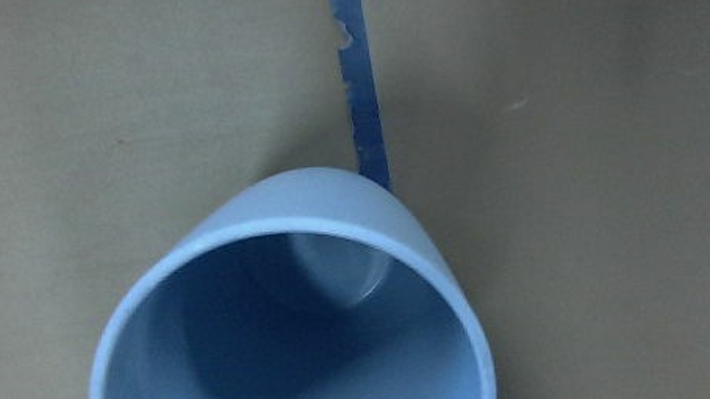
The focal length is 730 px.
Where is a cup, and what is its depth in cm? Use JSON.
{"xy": [318, 315], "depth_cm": 24.6}
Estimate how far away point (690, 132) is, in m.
0.247
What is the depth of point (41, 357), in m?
0.245
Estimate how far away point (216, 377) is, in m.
0.196
